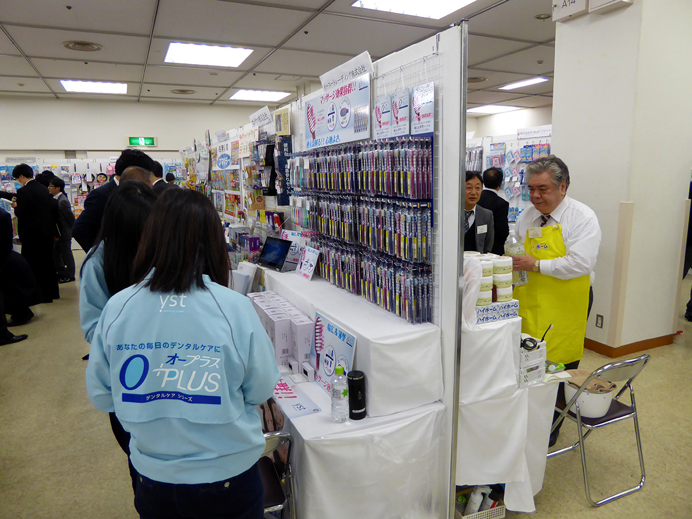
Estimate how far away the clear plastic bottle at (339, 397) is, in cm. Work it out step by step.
Opposite edges: (338, 365), (340, 422)
True size across the view ≈ 21.7 cm
Size in pixels = √((340 - 338)² + (422 - 365)²) = 57 px
Focal length ≈ 480 px
Distance = focal length · true size / size in pixels = 480 · 21.7 / 57 = 182.7 cm
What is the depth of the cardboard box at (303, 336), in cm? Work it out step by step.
Opposite edges: (301, 315), (303, 362)
True size across the view ≈ 23.0 cm
Size in pixels = √((303 - 301)² + (362 - 315)²) = 47 px
Distance = focal length · true size / size in pixels = 480 · 23.0 / 47 = 234.9 cm
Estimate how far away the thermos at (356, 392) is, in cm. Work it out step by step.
Opposite edges: (355, 370), (357, 419)
True size across the view ≈ 19.5 cm
Size in pixels = √((357 - 355)² + (419 - 370)²) = 49 px
Distance = focal length · true size / size in pixels = 480 · 19.5 / 49 = 191.0 cm
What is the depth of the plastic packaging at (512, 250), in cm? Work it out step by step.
Opposite edges: (511, 230), (519, 285)
True size across the view ≈ 29.5 cm
Size in pixels = √((519 - 511)² + (285 - 230)²) = 56 px
Distance = focal length · true size / size in pixels = 480 · 29.5 / 56 = 252.9 cm
